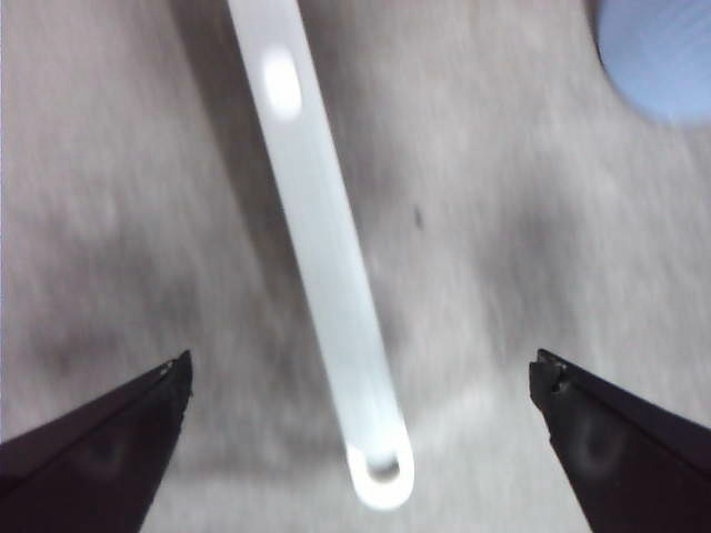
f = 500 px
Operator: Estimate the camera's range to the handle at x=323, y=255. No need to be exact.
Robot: 6 inches
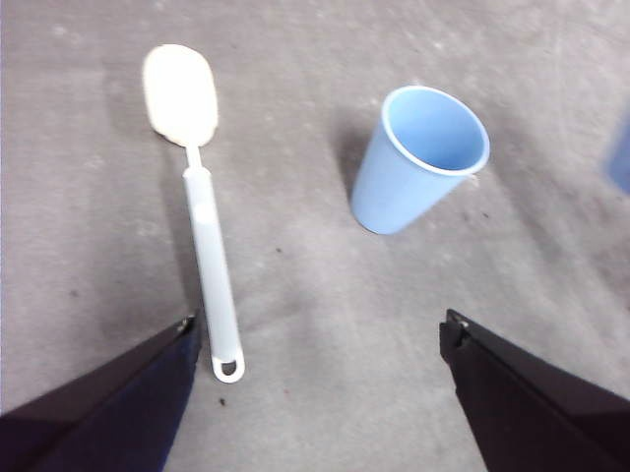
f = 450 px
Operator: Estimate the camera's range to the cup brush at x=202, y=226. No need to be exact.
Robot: 13 inches
